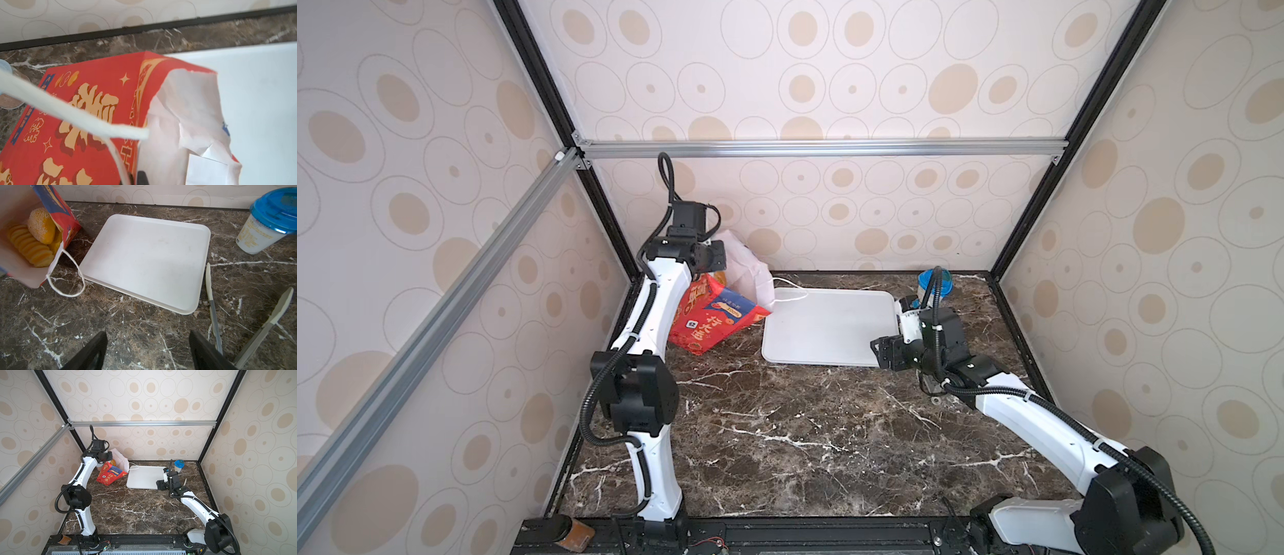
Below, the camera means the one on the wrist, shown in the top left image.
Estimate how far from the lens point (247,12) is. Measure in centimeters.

46.9 centimeters

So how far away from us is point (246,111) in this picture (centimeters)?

36.0 centimeters

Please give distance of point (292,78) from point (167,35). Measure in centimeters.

27.7 centimeters

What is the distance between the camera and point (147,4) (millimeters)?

391 millimeters

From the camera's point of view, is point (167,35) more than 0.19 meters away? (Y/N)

Y

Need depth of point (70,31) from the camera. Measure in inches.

16.0 inches

